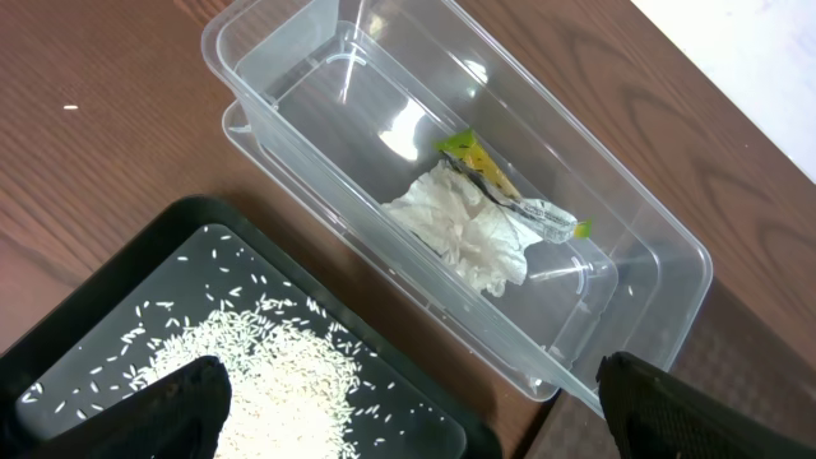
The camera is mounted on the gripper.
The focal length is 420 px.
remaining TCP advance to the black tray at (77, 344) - 12.5 cm
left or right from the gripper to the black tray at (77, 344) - left
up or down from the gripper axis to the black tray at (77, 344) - down
